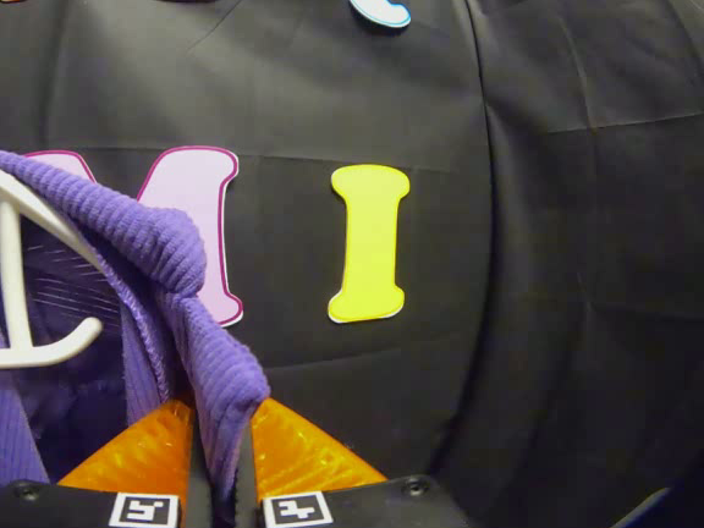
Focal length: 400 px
Is the surface at <304, 190> in excess of 32 cm from the lens?
(A) No
(B) Yes
Answer:
B
Please report the distance between the lens and the surface at <84, 73>.
(A) 79.3 cm
(B) 40.1 cm
Answer:
B
dist the surface at <304, 190> to the surface at <529, 180>?
(A) 50.7 cm
(B) 15.2 cm
(C) 27.7 cm
(D) 8.3 cm
Answer:
A
What's the distance between the surface at <251, 43> and the surface at <201, 71>?
(A) 16.4 cm
(B) 23.8 cm
(C) 11.3 cm
(D) 7.8 cm
Answer:
C
distance camera the surface at <538, 143>
(A) 74.8 cm
(B) 42.1 cm
(C) 13.4 cm
(D) 23.7 cm
Answer:
A
What distance is the surface at <529, 180> from the camera at?
(A) 47.3 cm
(B) 77.5 cm
Answer:
B
Estimate how far from the lens the surface at <251, 43> is.
(A) 166.2 cm
(B) 53.5 cm
(C) 94.3 cm
(D) 30.4 cm
Answer:
B
what is distance of the surface at <201, 71> to the camera
(A) 224.4 cm
(B) 49.5 cm
(C) 105.4 cm
Answer:
B
